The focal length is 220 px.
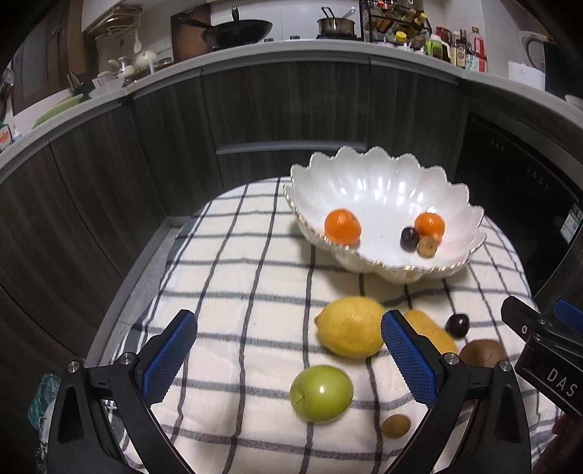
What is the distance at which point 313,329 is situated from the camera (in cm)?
21.1

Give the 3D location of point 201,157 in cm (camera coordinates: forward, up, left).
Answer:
(83.1, 37.8, 36.5)

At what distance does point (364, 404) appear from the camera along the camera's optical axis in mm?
150

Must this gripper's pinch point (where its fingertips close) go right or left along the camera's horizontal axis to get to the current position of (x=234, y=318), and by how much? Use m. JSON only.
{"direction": "left", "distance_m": 0.056}

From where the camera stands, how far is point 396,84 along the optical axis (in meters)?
0.55

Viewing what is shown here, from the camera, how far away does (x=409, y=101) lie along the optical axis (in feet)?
1.91

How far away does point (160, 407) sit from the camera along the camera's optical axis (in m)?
0.14

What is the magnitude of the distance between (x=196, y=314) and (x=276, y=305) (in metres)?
0.09

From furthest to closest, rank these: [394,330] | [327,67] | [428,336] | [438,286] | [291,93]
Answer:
[291,93], [327,67], [438,286], [428,336], [394,330]

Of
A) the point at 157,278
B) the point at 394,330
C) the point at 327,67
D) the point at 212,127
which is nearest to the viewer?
the point at 394,330

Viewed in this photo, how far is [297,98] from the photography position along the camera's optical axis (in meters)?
0.65

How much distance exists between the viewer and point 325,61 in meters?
0.54

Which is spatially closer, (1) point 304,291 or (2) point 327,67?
(1) point 304,291

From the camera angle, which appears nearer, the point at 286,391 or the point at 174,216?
the point at 286,391

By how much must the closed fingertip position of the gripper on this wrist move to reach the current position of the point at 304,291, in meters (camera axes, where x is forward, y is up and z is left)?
(0.115, -0.013, -0.018)

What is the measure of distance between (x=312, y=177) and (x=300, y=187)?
4.1 cm

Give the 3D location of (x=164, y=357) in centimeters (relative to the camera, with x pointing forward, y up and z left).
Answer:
(6.9, -4.2, 4.8)

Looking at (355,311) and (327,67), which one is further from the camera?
(327,67)

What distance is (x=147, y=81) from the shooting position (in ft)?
1.85

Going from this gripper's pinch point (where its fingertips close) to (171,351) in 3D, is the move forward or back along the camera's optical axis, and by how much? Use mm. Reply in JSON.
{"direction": "back", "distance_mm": 55}

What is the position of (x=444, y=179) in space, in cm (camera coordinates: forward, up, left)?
(29.9, 11.5, -26.2)

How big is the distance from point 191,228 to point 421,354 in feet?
1.15

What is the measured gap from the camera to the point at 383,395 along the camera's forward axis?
0.15m

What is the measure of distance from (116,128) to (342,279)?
98.9cm

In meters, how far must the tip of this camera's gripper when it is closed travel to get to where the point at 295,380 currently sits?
0.07

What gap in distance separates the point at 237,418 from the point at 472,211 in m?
0.37

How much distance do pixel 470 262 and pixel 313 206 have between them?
0.26 meters
